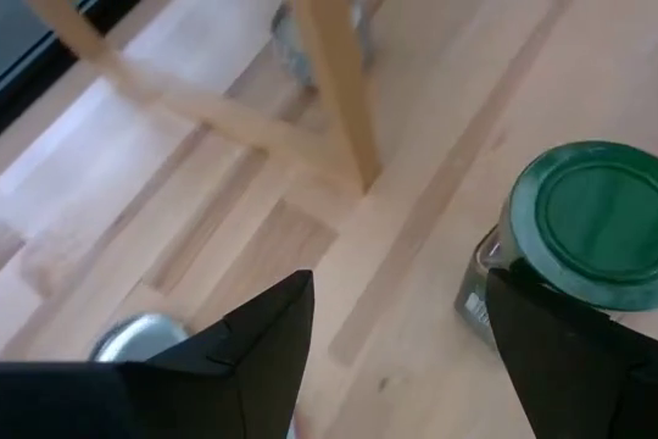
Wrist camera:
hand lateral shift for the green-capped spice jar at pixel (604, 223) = Right: 0.05 meters
